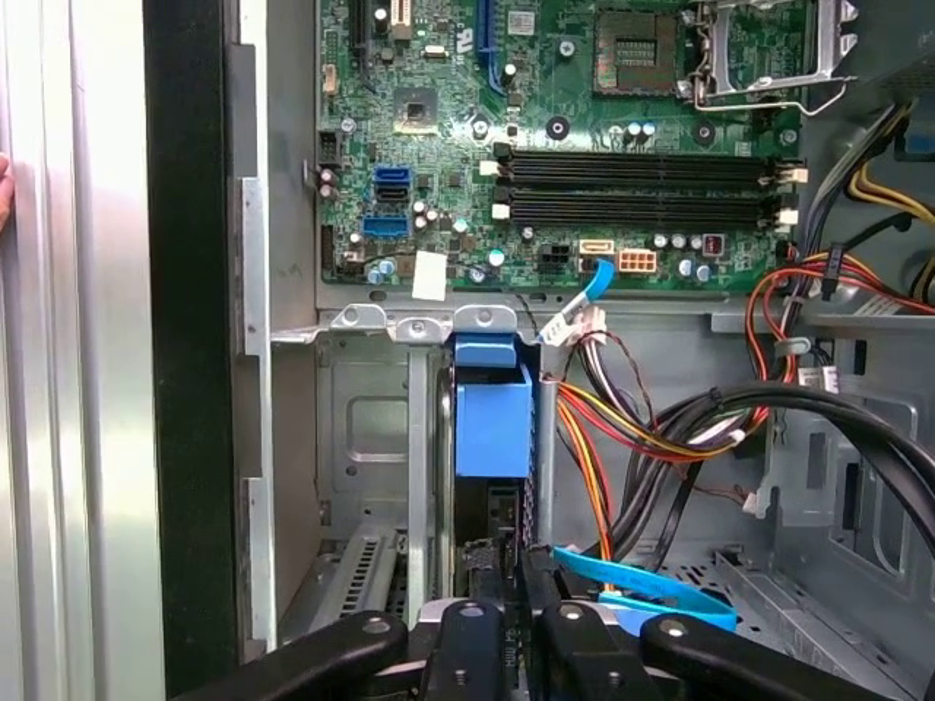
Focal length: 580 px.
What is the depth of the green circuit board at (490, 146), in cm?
29.9
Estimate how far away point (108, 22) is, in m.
0.301
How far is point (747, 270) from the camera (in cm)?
30.4
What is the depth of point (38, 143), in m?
0.306
